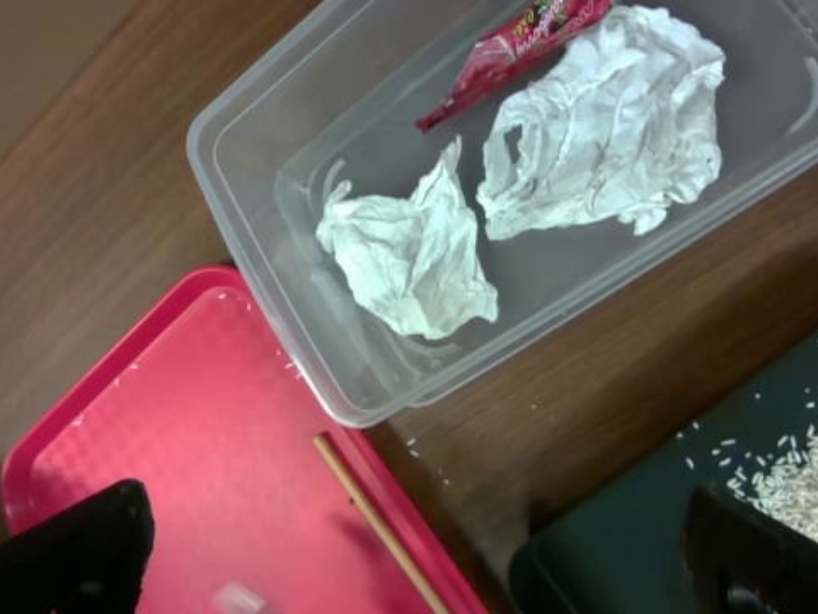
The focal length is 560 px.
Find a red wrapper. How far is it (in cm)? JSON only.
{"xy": [510, 50], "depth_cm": 31.6}
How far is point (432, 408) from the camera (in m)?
0.351
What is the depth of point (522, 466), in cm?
33.3
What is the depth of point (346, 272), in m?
0.346
